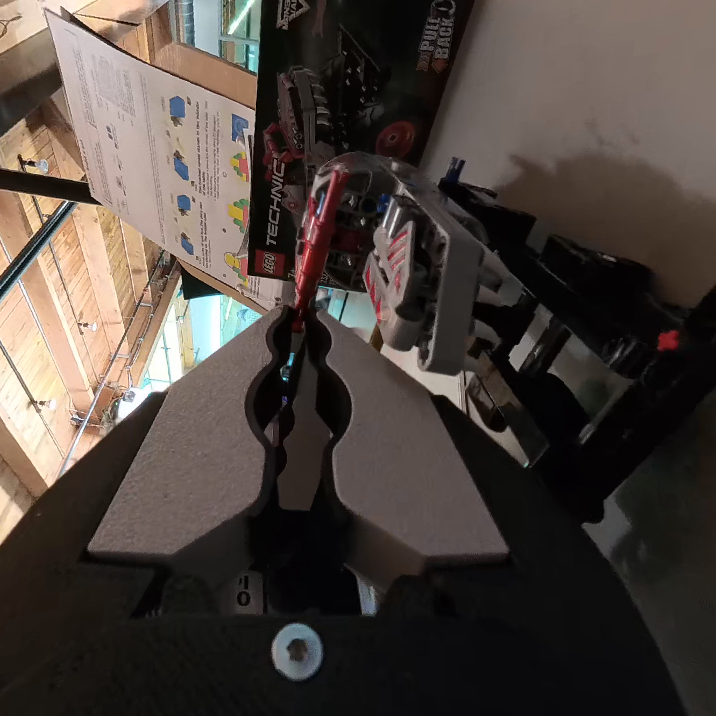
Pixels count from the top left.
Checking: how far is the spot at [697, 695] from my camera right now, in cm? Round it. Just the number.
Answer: 10
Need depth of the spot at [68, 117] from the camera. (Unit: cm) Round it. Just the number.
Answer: 398
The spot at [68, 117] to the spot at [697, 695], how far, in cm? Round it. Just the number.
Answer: 554
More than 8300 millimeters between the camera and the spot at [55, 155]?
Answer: no
